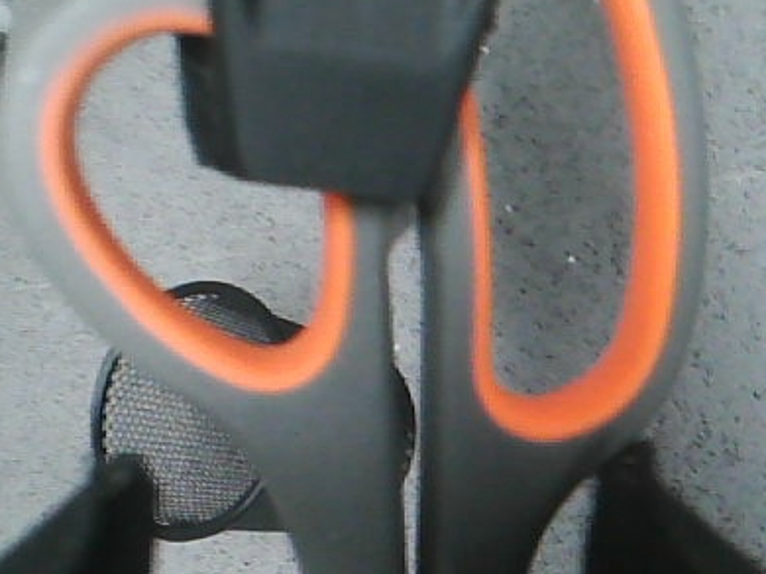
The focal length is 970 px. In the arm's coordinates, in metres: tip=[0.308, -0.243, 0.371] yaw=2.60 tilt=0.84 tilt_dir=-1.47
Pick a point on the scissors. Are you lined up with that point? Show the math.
Scissors: pixel (393, 411)
Where the gripper would land if lowered vertically: (371, 527)
Gap right in the image ~ 0.005 m
Gap up in the image ~ 0.013 m
Image right, in the arm's axes = (cos(yaw), sin(yaw)) = (cos(2.60), sin(2.60)) = (-0.857, 0.516)
Image up, in the arm's axes = (-sin(yaw), cos(yaw)) = (-0.516, -0.857)
Move = gap right * image right + gap up * image up = 0.005 * (-0.857, 0.516) + 0.013 * (-0.516, -0.857) = (-0.011, -0.009) m
Goal = tip + move = (0.308, -0.243) + (-0.011, -0.009) = (0.297, -0.252) m
Length of the move = sqrt((-0.011)**2 + (-0.009)**2) = 0.014 m
Lined up (within 0.02 m)? 0.014 < 0.02, so yes
